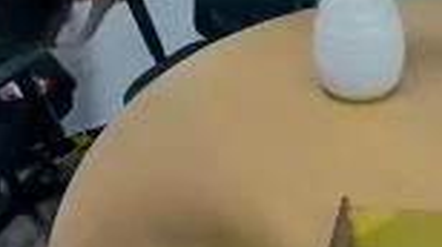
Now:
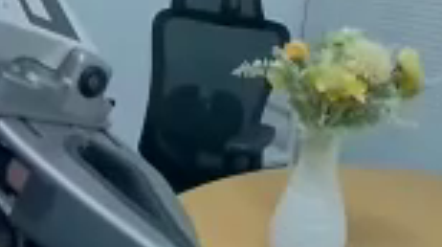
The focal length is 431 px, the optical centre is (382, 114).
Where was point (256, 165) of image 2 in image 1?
[306, 6]
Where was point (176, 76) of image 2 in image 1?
out of view
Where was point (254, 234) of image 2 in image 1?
[295, 55]
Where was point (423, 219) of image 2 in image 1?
out of view
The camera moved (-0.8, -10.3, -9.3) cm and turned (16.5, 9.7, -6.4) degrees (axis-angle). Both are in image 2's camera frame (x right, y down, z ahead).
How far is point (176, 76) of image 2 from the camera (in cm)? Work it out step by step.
Same point in image 1: out of view, so can't triangulate
Estimated depth ~ 145.8 cm
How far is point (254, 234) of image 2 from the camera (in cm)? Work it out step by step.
Same point in image 1: (295, 55)
Lens distortion: too large to triangulate
Estimated depth ~ 63.8 cm
